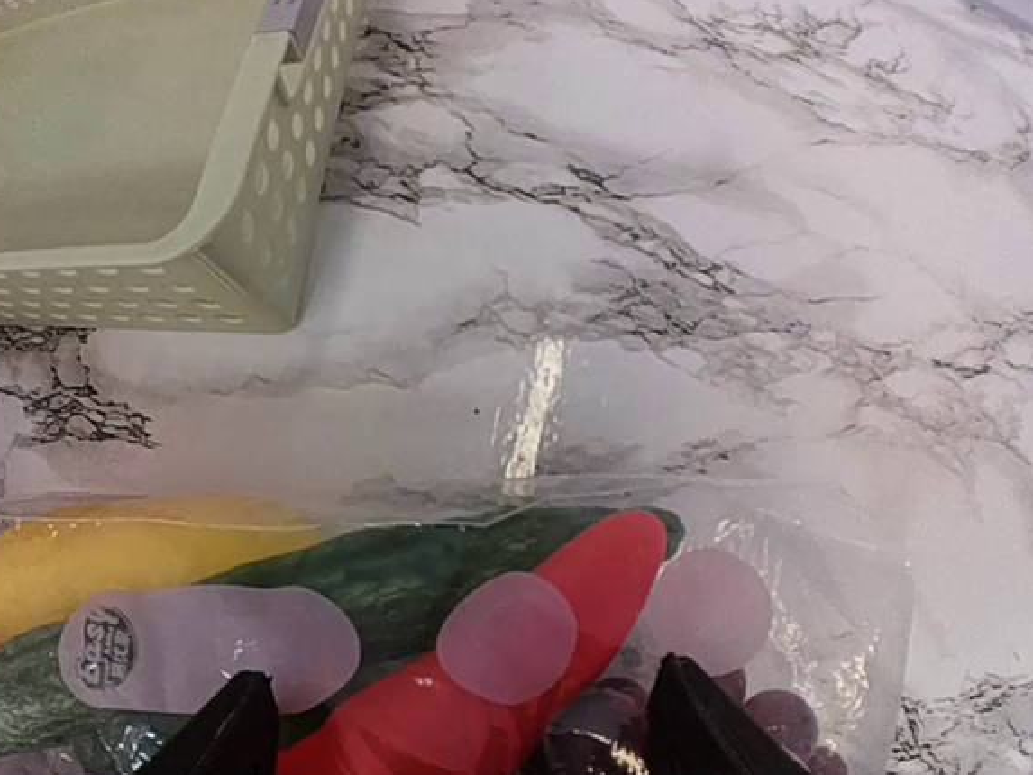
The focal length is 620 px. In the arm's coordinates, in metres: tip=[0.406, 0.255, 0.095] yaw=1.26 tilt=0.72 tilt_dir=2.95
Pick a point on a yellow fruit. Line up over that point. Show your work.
Yellow fruit: pixel (29, 577)
Spot straight below the gripper: (467, 691)
Error right in the image ~ -0.119 m
Error up in the image ~ 0.011 m
Image right, in the arm's axes = (cos(yaw), sin(yaw)) = (cos(1.26), sin(1.26)) = (0.306, 0.952)
Image up, in the arm's axes = (-sin(yaw), cos(yaw)) = (-0.952, 0.306)
Move = error right * image right + error up * image up = -0.119 * (0.306, 0.952) + 0.011 * (-0.952, 0.306) = (-0.047, -0.110) m
New position = tip + move = (0.406, 0.255) + (-0.047, -0.110) = (0.359, 0.145) m
Distance to move = sqrt((-0.047)**2 + (-0.110)**2) = 0.120 m
Lined up before moving (within 0.02 m)? 0.120 >= 0.02, so no
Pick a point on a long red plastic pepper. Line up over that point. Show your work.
Long red plastic pepper: pixel (415, 752)
Spot straight below the gripper: (467, 691)
Error right in the image ~ -0.009 m
Error up in the image ~ -0.011 m
Image right, in the arm's axes = (cos(yaw), sin(yaw)) = (cos(1.26), sin(1.26)) = (0.306, 0.952)
Image up, in the arm's axes = (-sin(yaw), cos(yaw)) = (-0.952, 0.306)
Move = error right * image right + error up * image up = -0.009 * (0.306, 0.952) + (-0.011) * (-0.952, 0.306) = (0.008, -0.012) m
New position = tip + move = (0.406, 0.255) + (0.008, -0.012) = (0.414, 0.243) m
Distance to move = sqrt(0.008**2 + (-0.012)**2) = 0.014 m
Lined up before moving (within 0.02 m)? 0.014 < 0.02, so yes
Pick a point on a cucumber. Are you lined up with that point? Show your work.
Cucumber: pixel (399, 577)
Spot straight below the gripper: (467, 691)
Error right in the image ~ -0.015 m
Error up in the image ~ 0.019 m
Image right, in the arm's axes = (cos(yaw), sin(yaw)) = (cos(1.26), sin(1.26)) = (0.306, 0.952)
Image up, in the arm's axes = (-sin(yaw), cos(yaw)) = (-0.952, 0.306)
Move = error right * image right + error up * image up = -0.015 * (0.306, 0.952) + 0.019 * (-0.952, 0.306) = (-0.023, -0.008) m
New position = tip + move = (0.406, 0.255) + (-0.023, -0.008) = (0.383, 0.247) m
Distance to move = sqrt((-0.023)**2 + (-0.008)**2) = 0.024 m
Lined up (within 0.02 m)? 0.024 >= 0.02, so no
